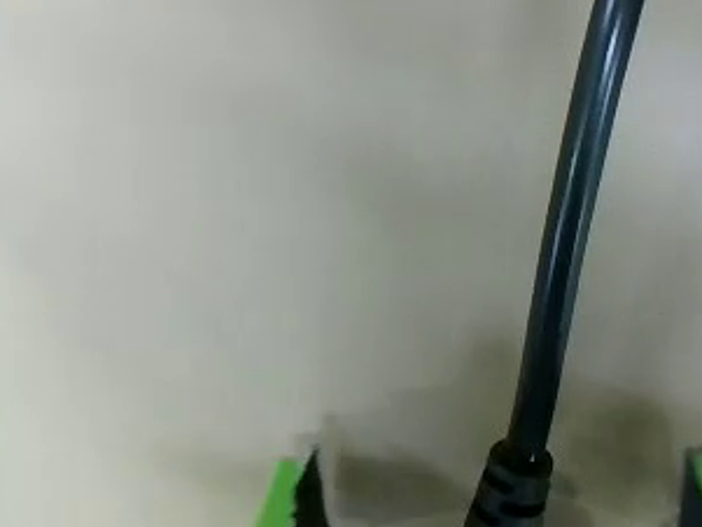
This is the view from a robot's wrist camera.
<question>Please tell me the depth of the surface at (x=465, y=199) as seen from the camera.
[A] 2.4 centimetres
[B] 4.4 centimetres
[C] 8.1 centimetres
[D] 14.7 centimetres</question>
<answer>D</answer>
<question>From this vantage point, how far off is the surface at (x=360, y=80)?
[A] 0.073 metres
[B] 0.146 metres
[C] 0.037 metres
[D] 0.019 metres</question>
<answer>B</answer>
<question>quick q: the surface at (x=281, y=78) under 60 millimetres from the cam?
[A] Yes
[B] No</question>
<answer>B</answer>
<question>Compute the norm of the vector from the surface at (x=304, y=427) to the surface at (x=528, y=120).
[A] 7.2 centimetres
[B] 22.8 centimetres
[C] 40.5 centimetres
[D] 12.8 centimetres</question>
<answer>A</answer>
